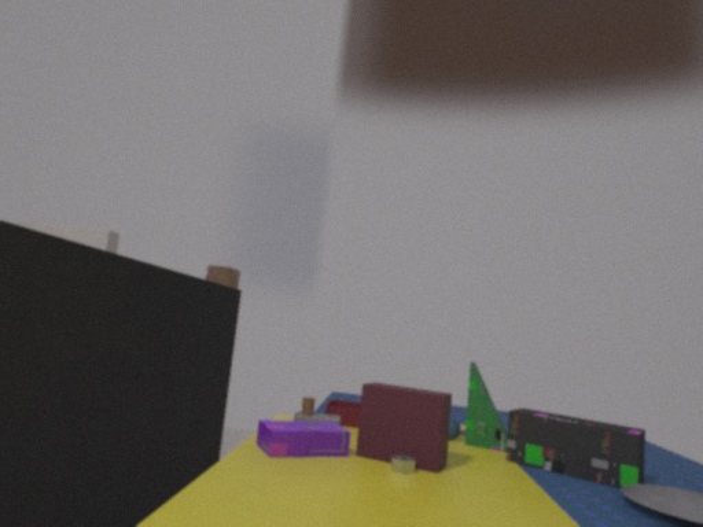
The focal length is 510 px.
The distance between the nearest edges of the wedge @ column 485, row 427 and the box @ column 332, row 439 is 0.27 metres.
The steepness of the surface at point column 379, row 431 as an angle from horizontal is 90 deg.
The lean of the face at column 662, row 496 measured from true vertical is 75 deg.
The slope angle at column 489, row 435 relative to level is 90 deg.
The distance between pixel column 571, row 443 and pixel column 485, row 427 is 0.17 metres.
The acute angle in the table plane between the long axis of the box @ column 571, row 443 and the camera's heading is 52 deg.
